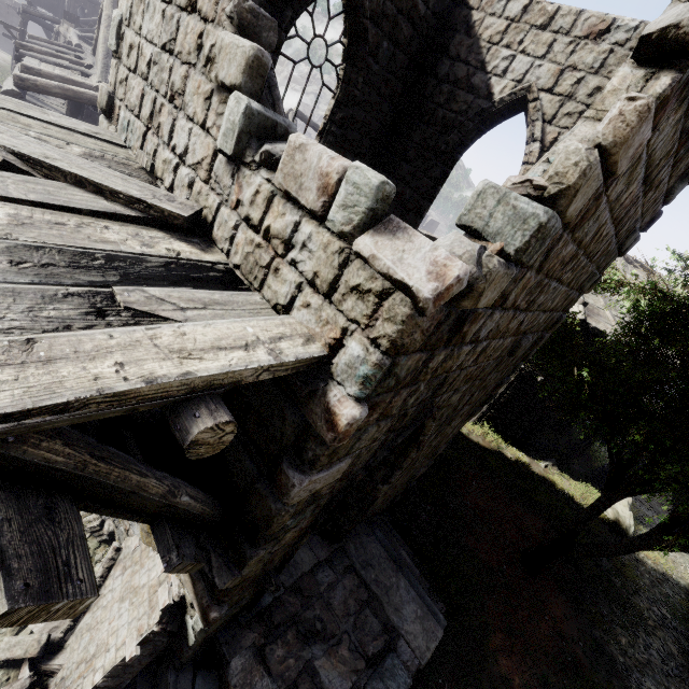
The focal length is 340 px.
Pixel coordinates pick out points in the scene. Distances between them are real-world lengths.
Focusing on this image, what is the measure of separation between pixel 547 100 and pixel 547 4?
1.64 metres

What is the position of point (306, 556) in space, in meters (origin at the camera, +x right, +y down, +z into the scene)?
(-0.69, 3.84, 6.26)

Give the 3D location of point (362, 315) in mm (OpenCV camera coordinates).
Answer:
(119, -191, 2311)

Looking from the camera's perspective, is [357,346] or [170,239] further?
[170,239]

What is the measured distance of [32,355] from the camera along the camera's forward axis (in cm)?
151

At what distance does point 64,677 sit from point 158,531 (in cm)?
402

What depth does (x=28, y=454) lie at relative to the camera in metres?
1.48

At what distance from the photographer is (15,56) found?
14.5 metres

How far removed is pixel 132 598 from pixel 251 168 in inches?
221

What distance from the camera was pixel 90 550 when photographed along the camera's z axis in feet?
19.8

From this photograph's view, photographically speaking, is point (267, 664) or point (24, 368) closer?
point (24, 368)

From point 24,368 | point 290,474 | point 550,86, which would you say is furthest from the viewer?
point 550,86

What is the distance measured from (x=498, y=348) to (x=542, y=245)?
229 centimetres

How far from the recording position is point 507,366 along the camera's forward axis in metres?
6.19

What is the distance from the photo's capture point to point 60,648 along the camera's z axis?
15.6ft

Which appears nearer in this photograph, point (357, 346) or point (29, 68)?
point (357, 346)

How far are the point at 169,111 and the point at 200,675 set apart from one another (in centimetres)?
719

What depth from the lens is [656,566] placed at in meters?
13.5

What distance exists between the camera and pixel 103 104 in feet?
16.0

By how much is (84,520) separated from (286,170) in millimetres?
7343

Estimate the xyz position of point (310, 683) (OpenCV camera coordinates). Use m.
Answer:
(-0.49, 4.86, 4.95)

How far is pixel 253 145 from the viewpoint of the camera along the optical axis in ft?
9.82

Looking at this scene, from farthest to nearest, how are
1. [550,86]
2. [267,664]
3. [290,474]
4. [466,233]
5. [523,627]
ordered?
[523,627]
[550,86]
[267,664]
[290,474]
[466,233]
